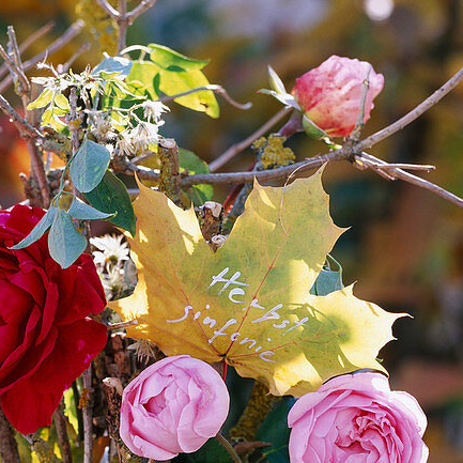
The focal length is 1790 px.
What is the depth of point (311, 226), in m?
0.860
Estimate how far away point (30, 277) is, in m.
0.837
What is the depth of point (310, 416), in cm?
84.9
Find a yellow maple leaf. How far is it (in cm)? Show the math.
Position in the image: (251, 290)
Edges: (132, 247), (388, 339)
Apparent span = √((388 - 132)² + (339 - 247)²) = 272 px
True span ≈ 13.1 cm
Depth = focal length · true span / apparent span = 1790 · 13.1 / 272 = 86.2 cm
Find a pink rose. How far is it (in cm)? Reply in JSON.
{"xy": [355, 446], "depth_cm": 84.7}
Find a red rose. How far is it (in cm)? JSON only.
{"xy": [8, 315], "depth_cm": 83.7}
